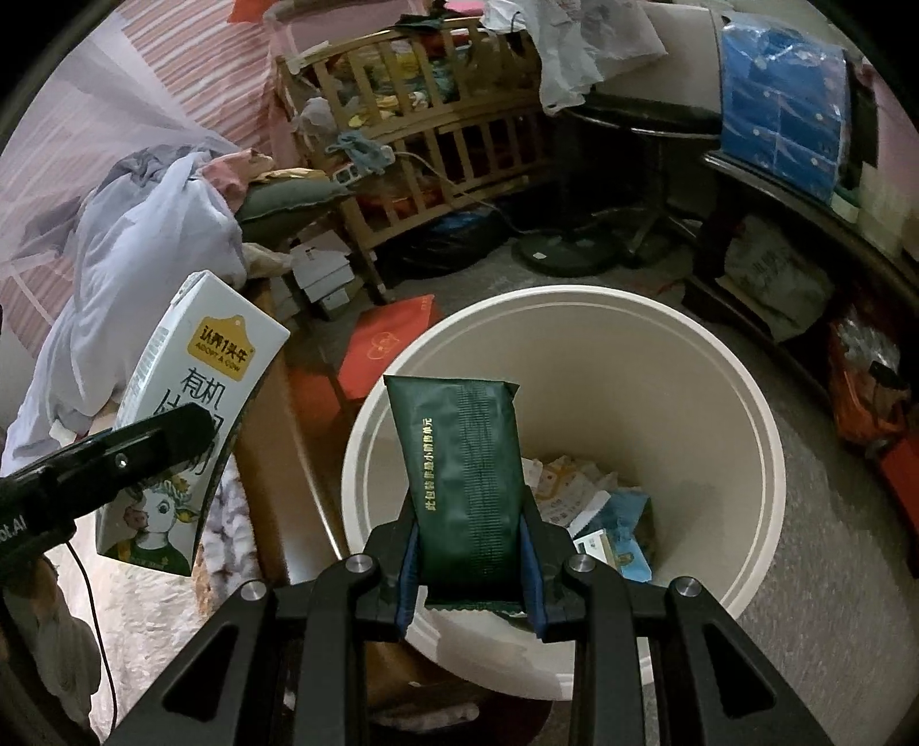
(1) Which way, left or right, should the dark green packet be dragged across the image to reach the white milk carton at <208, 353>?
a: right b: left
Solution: b: left
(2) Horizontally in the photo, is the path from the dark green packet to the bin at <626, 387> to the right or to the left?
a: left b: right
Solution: b: right
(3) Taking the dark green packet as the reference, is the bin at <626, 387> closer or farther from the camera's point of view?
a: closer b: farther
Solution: b: farther
